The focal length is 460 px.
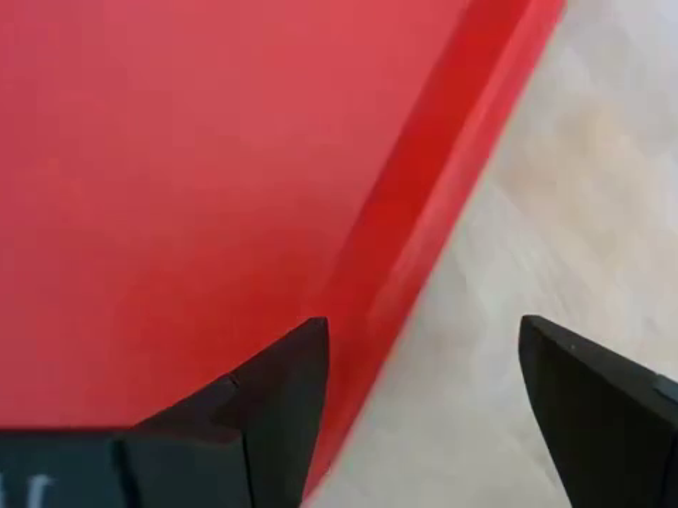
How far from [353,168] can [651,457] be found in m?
0.102

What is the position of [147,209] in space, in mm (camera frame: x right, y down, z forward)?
(-53, -12, 132)

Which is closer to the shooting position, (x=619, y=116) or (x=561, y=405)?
(x=561, y=405)

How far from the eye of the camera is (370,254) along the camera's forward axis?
5.15 inches

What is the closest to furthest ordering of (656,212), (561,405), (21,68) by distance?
(561,405) → (21,68) → (656,212)

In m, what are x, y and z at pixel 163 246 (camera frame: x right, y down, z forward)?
(-0.049, -0.002, 0.133)

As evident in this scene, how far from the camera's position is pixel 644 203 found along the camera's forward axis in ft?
0.472

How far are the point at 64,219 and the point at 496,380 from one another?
5.25 inches

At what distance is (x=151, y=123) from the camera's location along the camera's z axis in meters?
0.130

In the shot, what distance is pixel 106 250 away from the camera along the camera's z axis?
0.131 m

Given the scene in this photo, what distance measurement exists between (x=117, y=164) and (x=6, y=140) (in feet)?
0.087

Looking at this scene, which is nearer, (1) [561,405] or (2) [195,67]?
(1) [561,405]

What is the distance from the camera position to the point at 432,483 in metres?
0.140

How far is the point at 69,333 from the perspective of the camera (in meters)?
0.130

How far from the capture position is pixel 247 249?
135 mm

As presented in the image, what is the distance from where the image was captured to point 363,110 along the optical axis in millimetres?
135

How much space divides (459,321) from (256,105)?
88 millimetres
